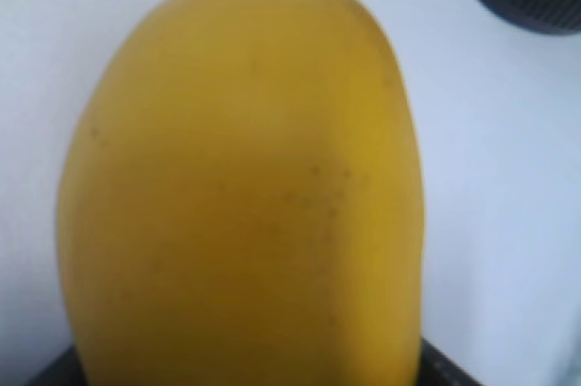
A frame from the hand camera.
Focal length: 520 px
(1) What's the left-right and up-down distance between where the gripper is pointing and the smooth yellow-orange oval mango?
a. left 0.2 cm, then up 5.0 cm
b. left 0.2 cm, then down 5.0 cm
Solution: a
